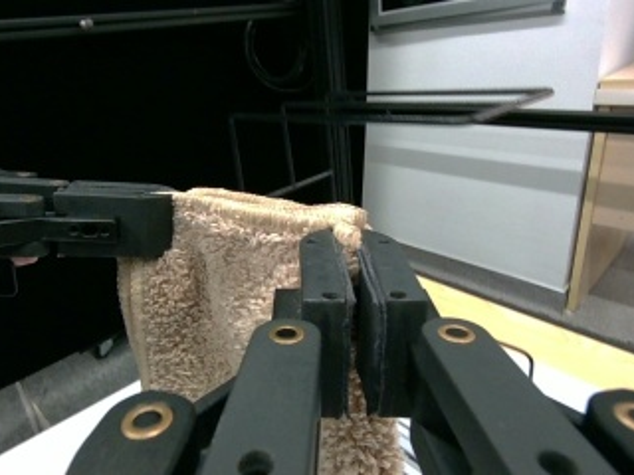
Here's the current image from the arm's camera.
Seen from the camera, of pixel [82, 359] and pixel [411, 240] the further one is pixel [411, 240].
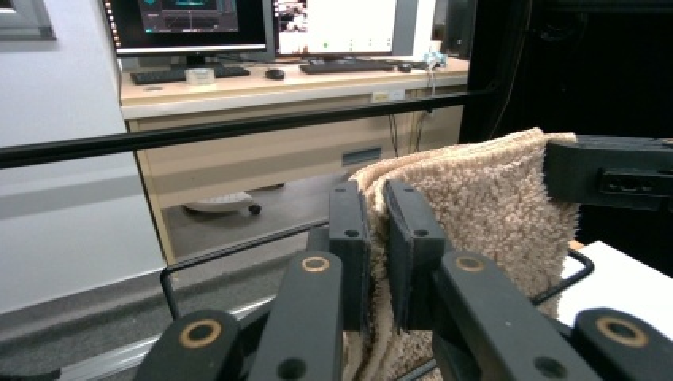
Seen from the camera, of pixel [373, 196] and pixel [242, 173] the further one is pixel [242, 173].
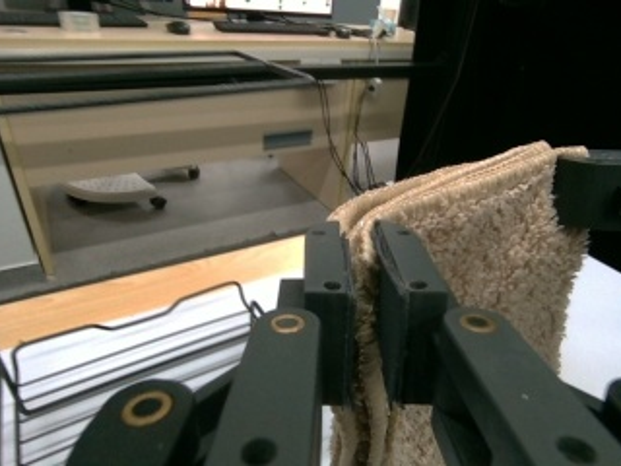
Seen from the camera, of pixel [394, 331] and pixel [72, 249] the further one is pixel [72, 249].
